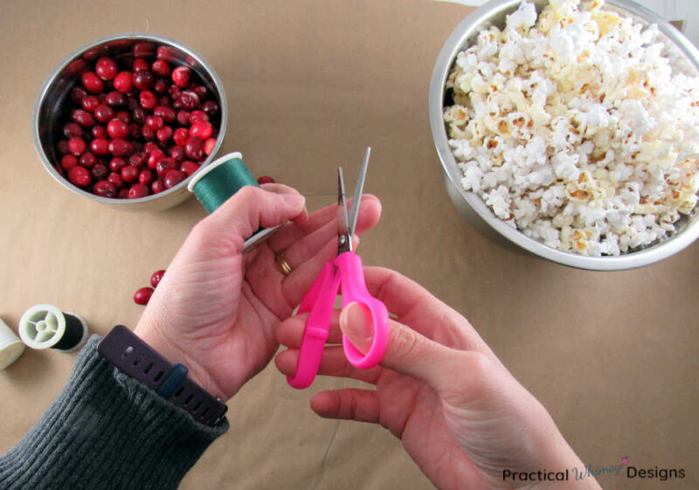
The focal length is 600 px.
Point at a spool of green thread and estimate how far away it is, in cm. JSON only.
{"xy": [225, 188], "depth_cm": 35.4}
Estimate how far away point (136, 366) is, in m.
0.301
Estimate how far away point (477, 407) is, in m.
0.278
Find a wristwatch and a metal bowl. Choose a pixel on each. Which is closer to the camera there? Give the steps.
Wristwatch: at (160, 376), depth ~ 30.6 cm
Metal bowl: at (72, 77), depth ~ 40.8 cm
Depths: 30.6 < 40.8
Closer to the camera: wristwatch
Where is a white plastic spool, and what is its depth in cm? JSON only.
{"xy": [47, 327], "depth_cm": 37.3}
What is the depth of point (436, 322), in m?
0.336
